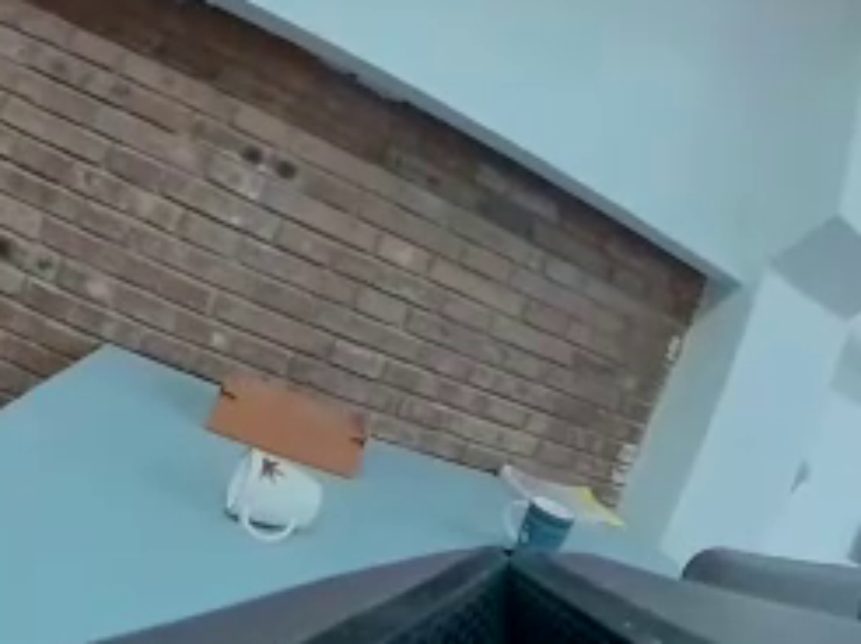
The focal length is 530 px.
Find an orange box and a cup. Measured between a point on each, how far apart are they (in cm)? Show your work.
Orange box: pixel (292, 425), depth ≈ 76.7 cm
Cup: pixel (540, 526), depth ≈ 75.1 cm
Offset across the image ≈ 40.6 cm
Depth offset = 76.7 - 75.1 = 1.6 cm
Straight-line distance = √(offset across the image² + depth offset²) = √(40.6² + 1.6²) = 40.6 cm
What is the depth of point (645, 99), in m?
1.08
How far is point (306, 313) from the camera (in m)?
1.00
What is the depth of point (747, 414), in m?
1.20
